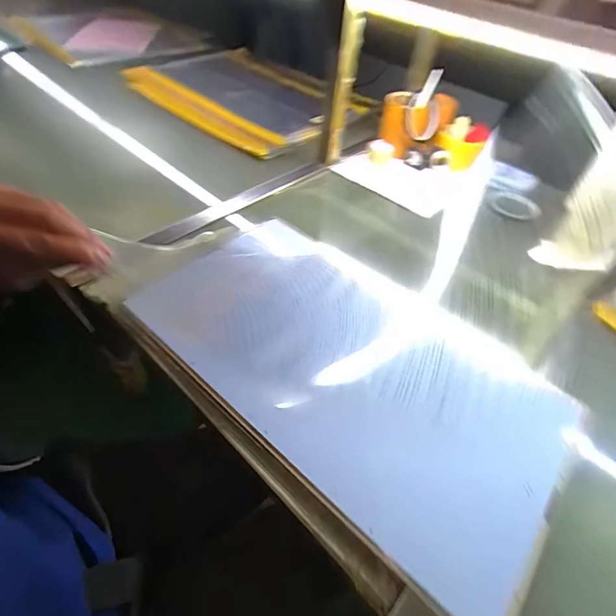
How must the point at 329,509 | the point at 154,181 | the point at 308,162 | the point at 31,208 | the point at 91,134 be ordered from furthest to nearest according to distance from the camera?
the point at 91,134 → the point at 154,181 → the point at 308,162 → the point at 329,509 → the point at 31,208

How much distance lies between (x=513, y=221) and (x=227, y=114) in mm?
661

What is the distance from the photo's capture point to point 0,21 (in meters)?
1.19

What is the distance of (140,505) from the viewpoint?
532 millimetres

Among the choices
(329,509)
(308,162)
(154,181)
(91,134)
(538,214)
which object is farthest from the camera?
(91,134)

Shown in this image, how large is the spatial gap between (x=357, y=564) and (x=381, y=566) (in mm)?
19

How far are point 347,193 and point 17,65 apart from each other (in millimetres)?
2370

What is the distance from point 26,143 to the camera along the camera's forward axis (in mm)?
862

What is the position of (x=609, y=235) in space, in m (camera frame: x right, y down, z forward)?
(0.464, -0.111, 0.580)

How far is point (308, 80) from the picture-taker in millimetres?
1030

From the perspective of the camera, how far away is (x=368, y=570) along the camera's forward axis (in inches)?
11.81

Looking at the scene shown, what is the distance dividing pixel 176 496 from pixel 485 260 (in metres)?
0.66

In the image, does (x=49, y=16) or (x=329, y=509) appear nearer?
(x=329, y=509)

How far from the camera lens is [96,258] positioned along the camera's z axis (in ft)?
0.97

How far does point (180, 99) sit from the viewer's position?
906mm

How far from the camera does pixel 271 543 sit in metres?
0.55

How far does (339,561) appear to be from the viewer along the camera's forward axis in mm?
306

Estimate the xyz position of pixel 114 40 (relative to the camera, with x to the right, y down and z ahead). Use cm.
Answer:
(-45.8, -63.4, 89.4)

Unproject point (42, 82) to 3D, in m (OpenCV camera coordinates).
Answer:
(-1.355, -1.149, 1.926)

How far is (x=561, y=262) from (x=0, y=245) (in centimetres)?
69.7

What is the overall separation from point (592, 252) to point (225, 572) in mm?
727

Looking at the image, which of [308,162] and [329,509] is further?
[308,162]

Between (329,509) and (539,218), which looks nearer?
(329,509)
